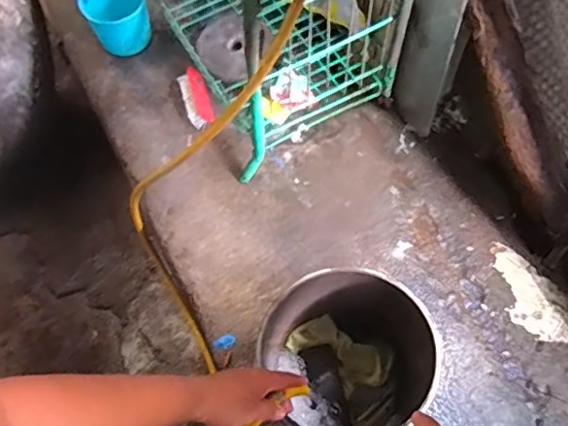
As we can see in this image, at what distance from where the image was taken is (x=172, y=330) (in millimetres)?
1513

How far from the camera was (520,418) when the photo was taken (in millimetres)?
907

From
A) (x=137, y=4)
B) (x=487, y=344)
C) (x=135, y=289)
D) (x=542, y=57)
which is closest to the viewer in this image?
(x=542, y=57)

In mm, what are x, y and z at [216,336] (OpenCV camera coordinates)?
(-117, 212, 990)

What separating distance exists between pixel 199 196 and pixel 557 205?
1.993 feet

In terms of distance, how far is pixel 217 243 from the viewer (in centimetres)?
106.2

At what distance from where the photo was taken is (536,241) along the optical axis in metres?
1.003

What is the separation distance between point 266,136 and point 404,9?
30.0cm

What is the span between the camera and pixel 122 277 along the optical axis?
5.250 ft

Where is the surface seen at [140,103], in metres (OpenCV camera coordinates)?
(-0.290, -0.217, 1.205)

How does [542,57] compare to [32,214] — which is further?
[32,214]

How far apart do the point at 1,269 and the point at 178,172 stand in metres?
0.821

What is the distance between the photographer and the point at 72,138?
5.448ft

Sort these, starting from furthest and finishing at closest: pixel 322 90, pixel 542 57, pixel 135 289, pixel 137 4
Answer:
1. pixel 135 289
2. pixel 137 4
3. pixel 322 90
4. pixel 542 57

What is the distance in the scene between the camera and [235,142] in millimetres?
1153

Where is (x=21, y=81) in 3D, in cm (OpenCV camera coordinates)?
(-61.6, -30.6, 140.9)

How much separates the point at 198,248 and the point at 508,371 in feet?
1.859

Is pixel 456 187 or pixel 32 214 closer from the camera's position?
pixel 456 187

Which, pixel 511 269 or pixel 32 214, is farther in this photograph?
pixel 32 214

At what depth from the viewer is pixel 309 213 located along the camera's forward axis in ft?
3.545

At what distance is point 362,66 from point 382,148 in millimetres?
159

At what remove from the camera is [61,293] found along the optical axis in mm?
1609

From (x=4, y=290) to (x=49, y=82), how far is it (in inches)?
23.08
